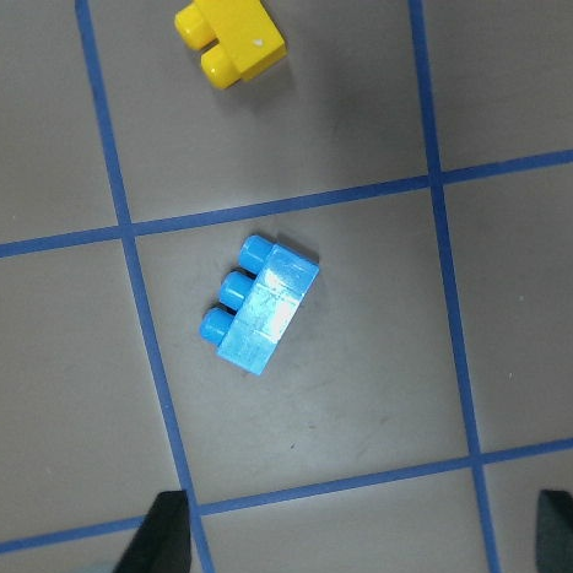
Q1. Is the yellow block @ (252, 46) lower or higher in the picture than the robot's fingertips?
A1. higher

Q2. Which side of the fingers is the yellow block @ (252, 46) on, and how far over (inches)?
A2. 2.4 inches to the left

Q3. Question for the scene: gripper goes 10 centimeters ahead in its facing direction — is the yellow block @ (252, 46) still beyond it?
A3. yep

